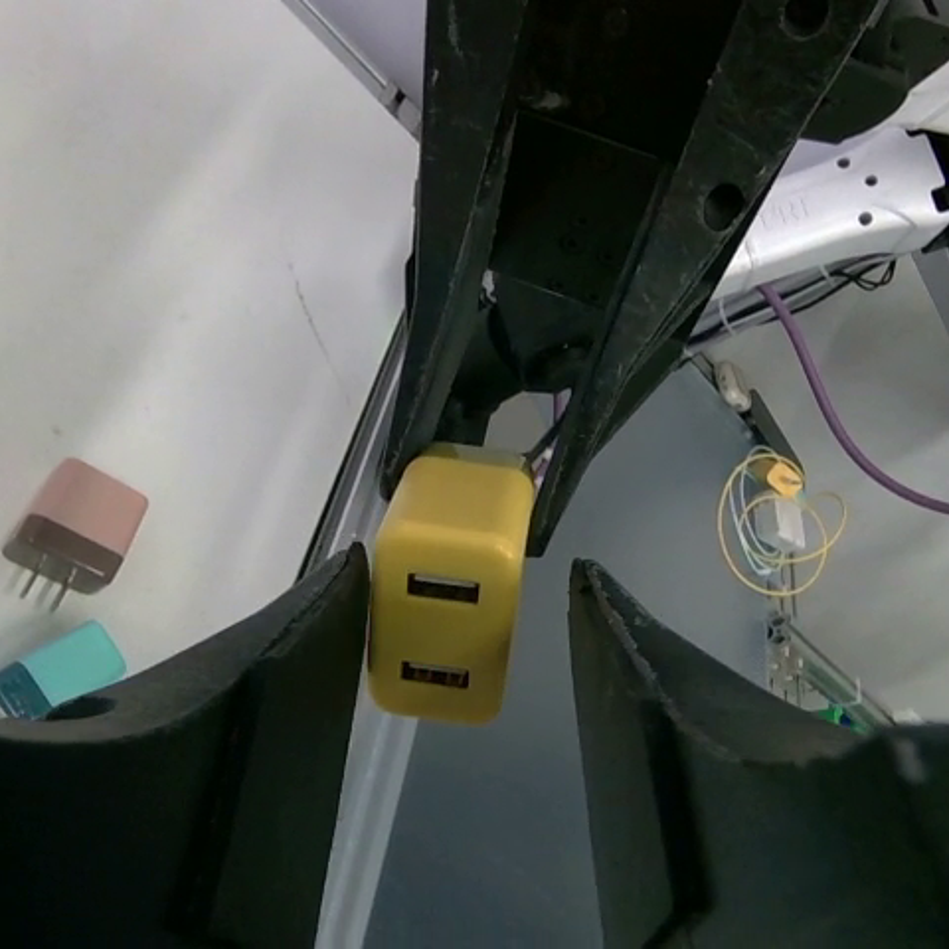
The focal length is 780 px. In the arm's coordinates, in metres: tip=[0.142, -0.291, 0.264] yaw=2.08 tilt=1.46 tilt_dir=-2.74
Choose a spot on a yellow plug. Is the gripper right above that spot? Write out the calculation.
Yellow plug: pixel (451, 538)
Going straight down, the gripper lands at: (468, 571)
Offset right in the image ~ -0.015 m
Offset up in the image ~ -0.003 m
Image right, in the arm's axes = (cos(yaw), sin(yaw)) = (cos(2.08), sin(2.08)) = (-0.487, 0.873)
Image up, in the arm's axes = (-sin(yaw), cos(yaw)) = (-0.873, -0.487)
Move = offset right * image right + offset up * image up = -0.015 * (-0.487, 0.873) + (-0.003) * (-0.873, -0.487) = (0.010, -0.012) m
New position = tip + move = (0.142, -0.291) + (0.010, -0.012) = (0.152, -0.303) m
Length of the move = sqrt(0.010**2 + (-0.012)**2) = 0.016 m
Lined up (within 0.02 m)? 0.016 < 0.02, so yes
